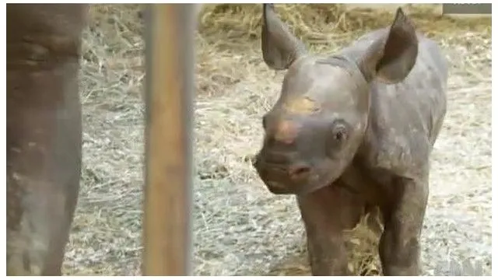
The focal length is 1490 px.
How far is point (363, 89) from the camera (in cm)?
325.7
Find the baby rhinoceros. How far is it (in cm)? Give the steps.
Position in the image: (355, 137)
Endpoints: (348, 272), (353, 43)
Apparent size = √((353 - 348)² + (272 - 43)²) = 229 px
Physical size ≈ 51.6 cm
Distance from the camera = focal length × physical size / apparent size = 1490 × 51.6 / 229 = 335.7 cm
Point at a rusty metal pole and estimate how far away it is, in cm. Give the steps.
Position in the image: (168, 139)
Endpoints: (166, 274), (170, 4)
Apparent size = √((170 - 166)² + (274 - 4)²) = 270 px
Physical size ≈ 48.7 cm
Distance from the camera = focal length × physical size / apparent size = 1490 × 48.7 / 270 = 268.8 cm
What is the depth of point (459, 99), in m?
4.31
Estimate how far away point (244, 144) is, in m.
4.18
